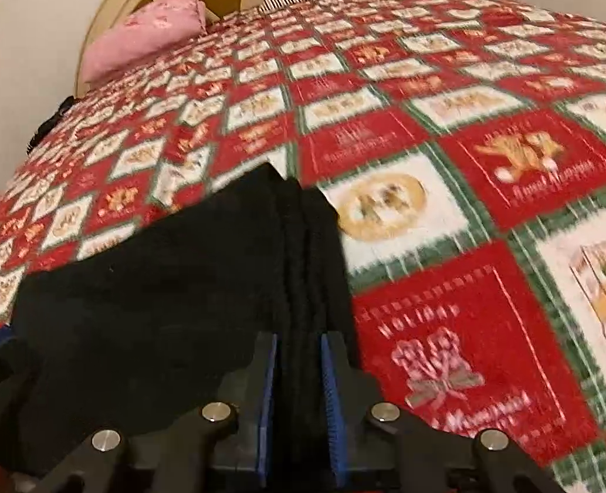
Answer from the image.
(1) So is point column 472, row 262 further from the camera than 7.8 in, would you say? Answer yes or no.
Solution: no
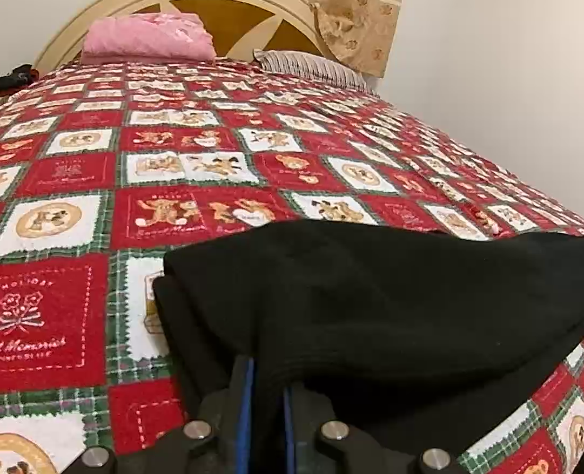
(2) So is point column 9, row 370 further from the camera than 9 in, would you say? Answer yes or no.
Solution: no
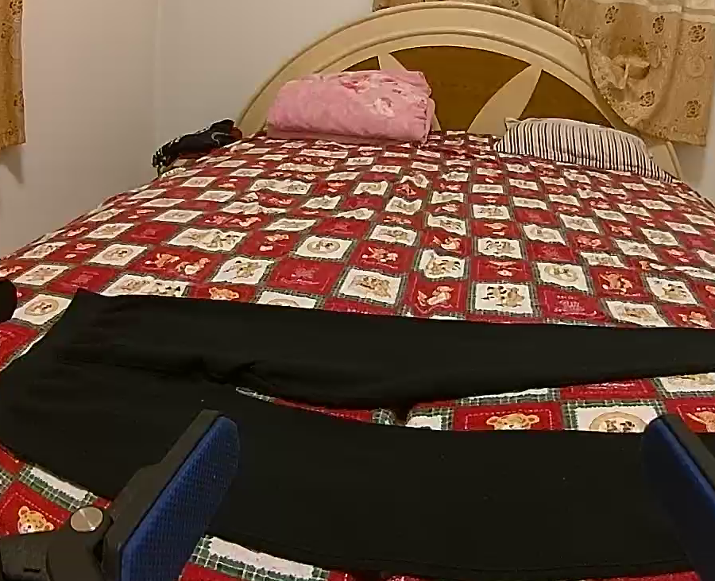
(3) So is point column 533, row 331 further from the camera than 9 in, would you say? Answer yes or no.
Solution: yes
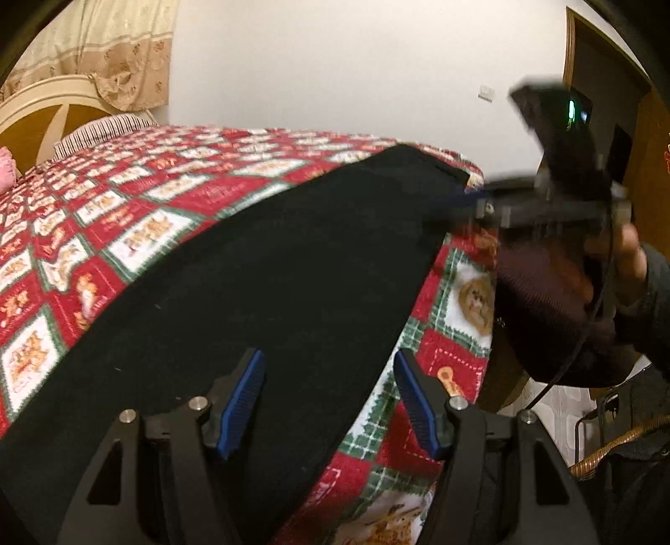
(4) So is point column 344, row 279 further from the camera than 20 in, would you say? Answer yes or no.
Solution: no
